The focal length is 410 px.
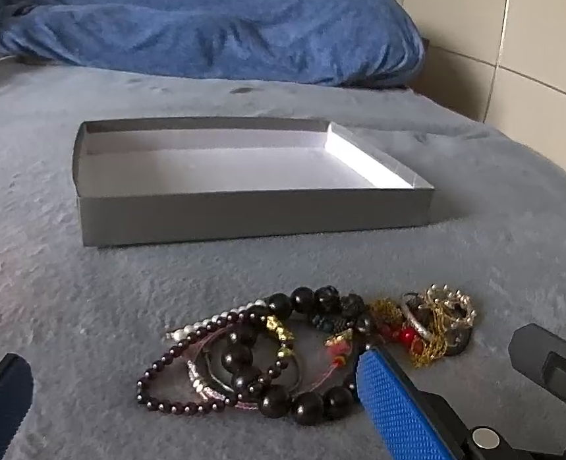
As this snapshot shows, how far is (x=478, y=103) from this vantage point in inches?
62.61

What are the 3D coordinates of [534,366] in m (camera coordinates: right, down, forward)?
(0.098, 0.048, 0.125)

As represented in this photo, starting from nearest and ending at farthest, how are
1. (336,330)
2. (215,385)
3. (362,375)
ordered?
1. (362,375)
2. (215,385)
3. (336,330)

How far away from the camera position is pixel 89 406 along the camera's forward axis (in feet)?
0.47

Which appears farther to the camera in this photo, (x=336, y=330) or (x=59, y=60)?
(x=59, y=60)

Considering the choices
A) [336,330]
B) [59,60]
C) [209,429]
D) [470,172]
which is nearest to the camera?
[209,429]

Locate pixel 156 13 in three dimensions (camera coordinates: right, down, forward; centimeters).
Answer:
(-32.5, -61.5, 98.6)

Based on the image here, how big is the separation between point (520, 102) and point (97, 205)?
164.7 cm

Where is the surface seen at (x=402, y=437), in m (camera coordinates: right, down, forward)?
(0.031, 0.048, 0.086)

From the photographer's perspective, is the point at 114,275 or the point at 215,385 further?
the point at 114,275

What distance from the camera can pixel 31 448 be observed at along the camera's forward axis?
0.12 metres

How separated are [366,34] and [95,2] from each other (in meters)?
0.84

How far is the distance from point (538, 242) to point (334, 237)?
0.845ft

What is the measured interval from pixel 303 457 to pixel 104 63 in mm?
1058

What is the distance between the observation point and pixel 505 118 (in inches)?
57.38

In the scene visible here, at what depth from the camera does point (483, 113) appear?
5.152 ft

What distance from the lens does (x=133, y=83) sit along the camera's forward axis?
74.6 centimetres

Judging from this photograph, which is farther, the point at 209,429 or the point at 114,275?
the point at 114,275

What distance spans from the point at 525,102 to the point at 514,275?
1.39m

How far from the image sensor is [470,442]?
0.07 metres

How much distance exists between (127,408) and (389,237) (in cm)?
24.5

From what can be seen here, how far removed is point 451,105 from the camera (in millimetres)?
1755

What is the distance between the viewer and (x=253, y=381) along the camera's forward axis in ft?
0.53
